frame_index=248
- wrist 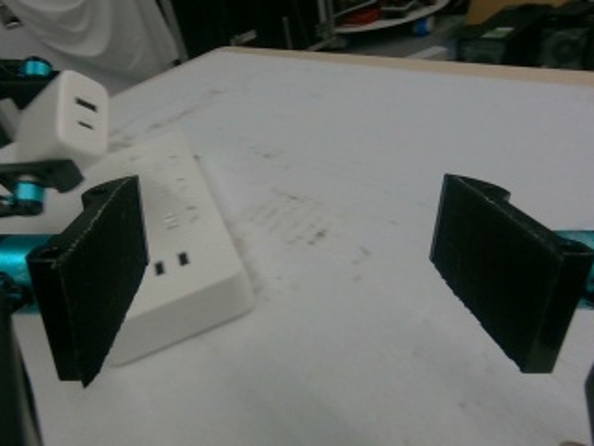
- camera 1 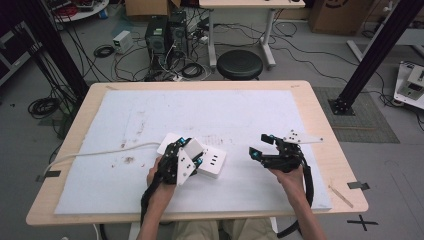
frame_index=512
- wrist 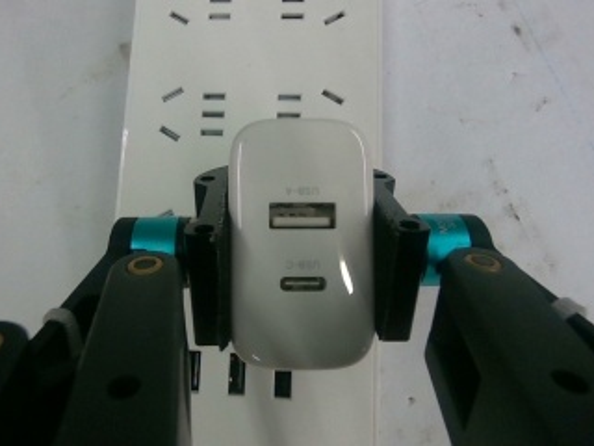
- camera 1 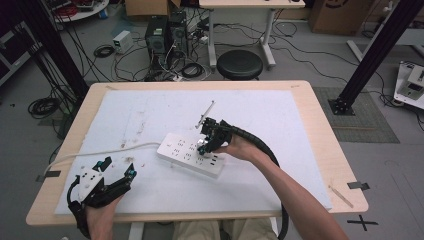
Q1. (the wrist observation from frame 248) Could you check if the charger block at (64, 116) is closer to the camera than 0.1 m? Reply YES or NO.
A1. NO

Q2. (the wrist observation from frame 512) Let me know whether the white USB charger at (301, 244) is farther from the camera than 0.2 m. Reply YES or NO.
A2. NO

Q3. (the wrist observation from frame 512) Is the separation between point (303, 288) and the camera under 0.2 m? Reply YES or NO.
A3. YES

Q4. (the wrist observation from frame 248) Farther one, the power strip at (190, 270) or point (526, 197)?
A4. Point (526, 197) is the farther one.

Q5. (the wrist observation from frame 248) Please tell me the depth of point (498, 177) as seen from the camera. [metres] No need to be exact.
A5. Estimated at 0.3 m.

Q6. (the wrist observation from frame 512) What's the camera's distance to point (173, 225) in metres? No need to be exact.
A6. Around 0.1 m.

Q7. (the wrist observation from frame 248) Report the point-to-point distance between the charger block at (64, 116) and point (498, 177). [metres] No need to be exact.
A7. It comes to 0.3 m.

